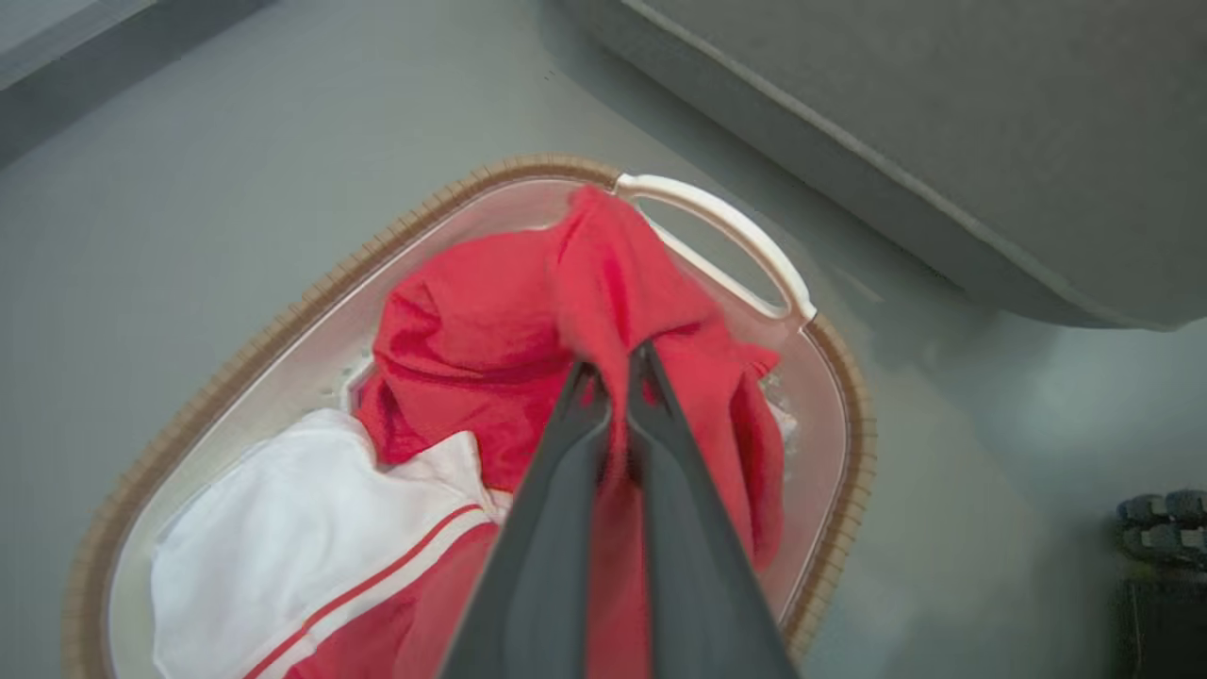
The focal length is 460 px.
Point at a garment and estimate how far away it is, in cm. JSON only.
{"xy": [307, 540], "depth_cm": 18.6}
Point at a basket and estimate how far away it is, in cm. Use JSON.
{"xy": [295, 371], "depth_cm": 20.2}
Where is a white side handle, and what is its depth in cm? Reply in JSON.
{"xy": [664, 190], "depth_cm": 21.6}
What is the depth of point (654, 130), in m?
0.429
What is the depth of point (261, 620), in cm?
18.0
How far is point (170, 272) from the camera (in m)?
0.335
